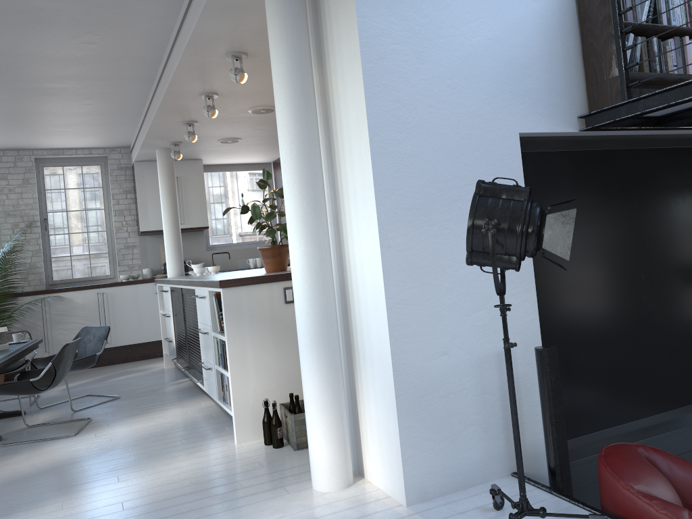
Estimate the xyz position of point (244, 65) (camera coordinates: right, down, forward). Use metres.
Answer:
(-0.88, -1.47, 5.18)

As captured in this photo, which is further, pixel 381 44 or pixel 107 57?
pixel 107 57

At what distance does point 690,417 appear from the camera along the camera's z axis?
4.05 meters

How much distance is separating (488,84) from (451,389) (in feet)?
5.61

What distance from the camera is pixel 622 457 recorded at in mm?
2959

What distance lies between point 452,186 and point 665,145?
6.13 ft

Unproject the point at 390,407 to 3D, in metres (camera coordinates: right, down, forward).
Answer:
(0.23, 0.89, 3.10)

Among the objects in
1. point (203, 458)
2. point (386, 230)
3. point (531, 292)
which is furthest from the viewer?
point (203, 458)

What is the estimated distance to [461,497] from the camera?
3.08 m

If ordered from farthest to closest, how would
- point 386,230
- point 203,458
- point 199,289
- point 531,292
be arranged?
point 199,289, point 203,458, point 531,292, point 386,230

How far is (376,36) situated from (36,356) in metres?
7.36

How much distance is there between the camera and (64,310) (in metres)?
8.50

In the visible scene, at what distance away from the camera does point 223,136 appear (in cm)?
799

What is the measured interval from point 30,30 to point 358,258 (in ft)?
11.2

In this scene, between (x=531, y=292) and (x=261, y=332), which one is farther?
(x=261, y=332)

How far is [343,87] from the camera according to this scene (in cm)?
330

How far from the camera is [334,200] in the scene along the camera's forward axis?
139 inches

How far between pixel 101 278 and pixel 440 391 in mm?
7539

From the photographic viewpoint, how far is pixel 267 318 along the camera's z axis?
14.8 ft

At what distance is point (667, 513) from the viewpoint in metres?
2.57

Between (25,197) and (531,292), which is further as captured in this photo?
(25,197)

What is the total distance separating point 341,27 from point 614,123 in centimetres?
168

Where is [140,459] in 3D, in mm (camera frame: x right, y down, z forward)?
(-1456, 1582, 4236)
